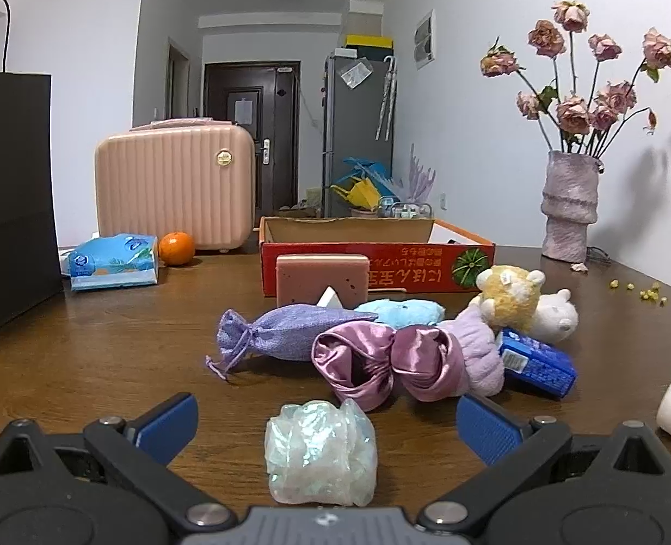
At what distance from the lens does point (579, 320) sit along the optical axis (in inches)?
18.29

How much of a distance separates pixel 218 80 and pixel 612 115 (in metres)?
4.742

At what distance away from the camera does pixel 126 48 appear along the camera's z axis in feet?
7.557

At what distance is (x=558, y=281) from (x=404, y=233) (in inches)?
11.65

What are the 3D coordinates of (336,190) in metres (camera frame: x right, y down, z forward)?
(0.005, -0.628, 3.063)

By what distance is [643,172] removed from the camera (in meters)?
0.735

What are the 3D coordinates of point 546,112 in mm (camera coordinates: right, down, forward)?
(421, -324, 692)

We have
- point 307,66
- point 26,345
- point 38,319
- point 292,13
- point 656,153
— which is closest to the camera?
point 26,345

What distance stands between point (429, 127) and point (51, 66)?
109.96 inches

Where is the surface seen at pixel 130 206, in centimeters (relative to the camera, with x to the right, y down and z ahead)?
(-37.0, -12.3, 66.6)

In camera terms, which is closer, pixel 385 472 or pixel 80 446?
pixel 80 446

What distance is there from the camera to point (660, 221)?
692 mm

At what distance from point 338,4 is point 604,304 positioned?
436.1 cm

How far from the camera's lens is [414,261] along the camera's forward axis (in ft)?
1.726

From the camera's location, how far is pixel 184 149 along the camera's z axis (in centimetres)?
65.6

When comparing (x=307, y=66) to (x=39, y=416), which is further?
(x=307, y=66)

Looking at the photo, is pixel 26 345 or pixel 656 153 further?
pixel 656 153

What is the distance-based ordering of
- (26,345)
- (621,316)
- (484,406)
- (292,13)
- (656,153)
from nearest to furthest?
(484,406) < (26,345) < (621,316) < (656,153) < (292,13)

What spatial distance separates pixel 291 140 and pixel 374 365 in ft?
15.763

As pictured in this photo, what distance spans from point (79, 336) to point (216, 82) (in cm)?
485.1

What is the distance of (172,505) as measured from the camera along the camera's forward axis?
58 mm

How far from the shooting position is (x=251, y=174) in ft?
2.323

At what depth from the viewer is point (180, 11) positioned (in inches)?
125.14
